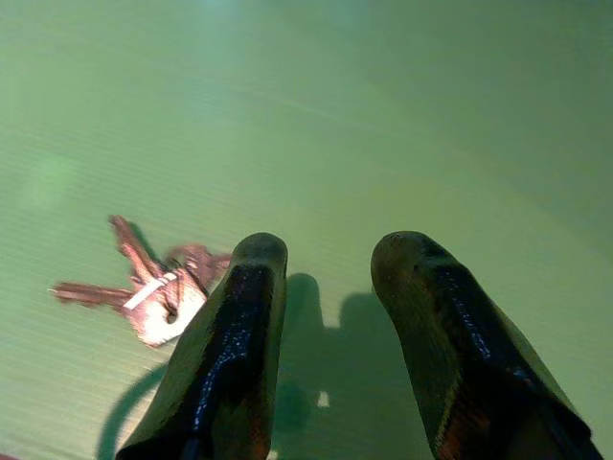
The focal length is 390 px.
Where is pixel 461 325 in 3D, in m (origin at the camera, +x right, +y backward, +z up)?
(0.026, -0.064, -0.016)

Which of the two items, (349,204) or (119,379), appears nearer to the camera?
(119,379)

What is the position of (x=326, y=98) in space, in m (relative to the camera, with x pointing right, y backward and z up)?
(0.010, -0.184, 0.062)

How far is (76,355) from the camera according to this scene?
0.12 meters

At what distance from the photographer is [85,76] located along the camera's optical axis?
176mm

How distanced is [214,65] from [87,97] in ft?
0.19

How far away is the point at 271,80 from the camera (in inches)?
7.30

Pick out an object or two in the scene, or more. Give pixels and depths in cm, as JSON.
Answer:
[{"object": "keys", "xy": [154, 287], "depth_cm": 13.6}]

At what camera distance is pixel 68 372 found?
121 millimetres

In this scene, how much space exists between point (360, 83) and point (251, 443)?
0.554 ft

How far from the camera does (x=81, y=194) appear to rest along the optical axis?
150 mm

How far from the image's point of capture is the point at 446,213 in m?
0.16

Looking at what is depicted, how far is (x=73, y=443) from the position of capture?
4.44 inches

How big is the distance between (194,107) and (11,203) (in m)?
0.08

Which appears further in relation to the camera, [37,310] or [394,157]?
[394,157]

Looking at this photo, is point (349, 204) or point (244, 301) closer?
point (244, 301)

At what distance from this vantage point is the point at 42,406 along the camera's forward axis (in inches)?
4.57

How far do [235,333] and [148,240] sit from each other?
0.313ft
